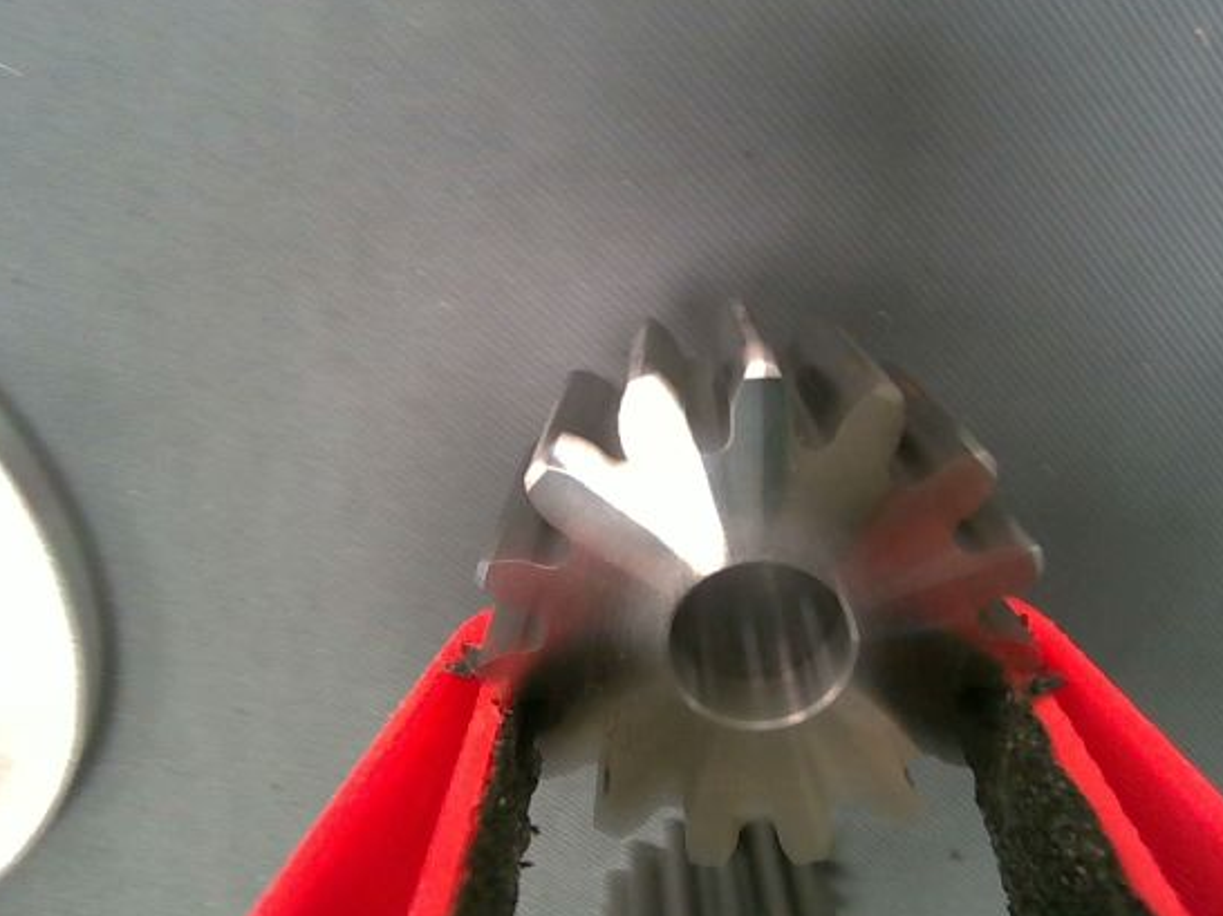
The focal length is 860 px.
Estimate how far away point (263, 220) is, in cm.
11.4
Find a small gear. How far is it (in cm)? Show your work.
Pixel: (733, 525)
Edges: (542, 437), (938, 745)
Size in the image = sqrt((938 - 542)**2 + (745 - 437)**2) = 502 px
Physical size ~ 4.5 cm
Distance = focal length * physical size / size in the image = 860 * 4.5 / 502 = 7.7 cm
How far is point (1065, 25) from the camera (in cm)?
11.2
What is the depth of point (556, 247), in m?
0.12
